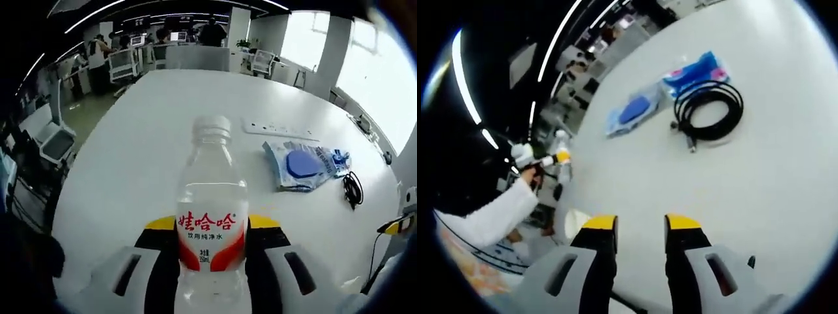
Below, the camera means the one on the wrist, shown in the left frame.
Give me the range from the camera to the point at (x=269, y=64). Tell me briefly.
2.401 m or so.

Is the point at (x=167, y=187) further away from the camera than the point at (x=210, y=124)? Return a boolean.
True

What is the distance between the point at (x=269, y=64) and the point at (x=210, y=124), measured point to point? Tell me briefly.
About 3.338 m apart.

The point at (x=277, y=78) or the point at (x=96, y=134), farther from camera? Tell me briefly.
The point at (x=277, y=78), I'd say.

